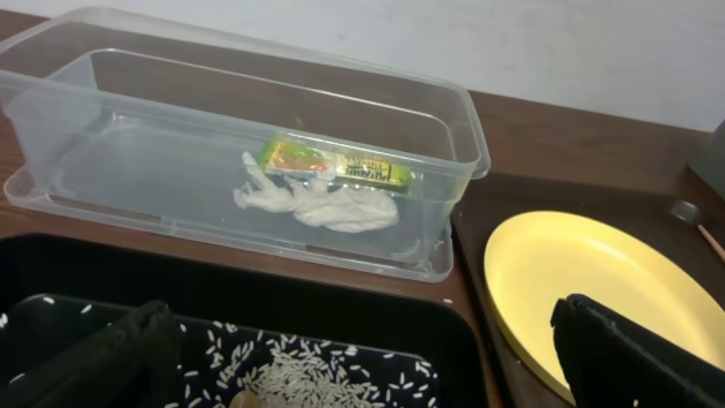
What about the black tray at (28, 267), within 10 centimeters of the jaw tips?
(A) Yes
(B) No
(B) No
